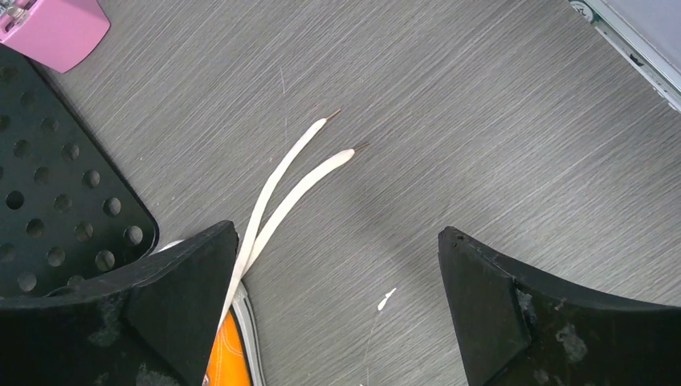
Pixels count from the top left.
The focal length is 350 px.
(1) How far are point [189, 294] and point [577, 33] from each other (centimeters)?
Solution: 35.1
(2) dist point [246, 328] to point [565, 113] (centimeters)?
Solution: 35.1
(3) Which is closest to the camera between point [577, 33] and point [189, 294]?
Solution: point [189, 294]
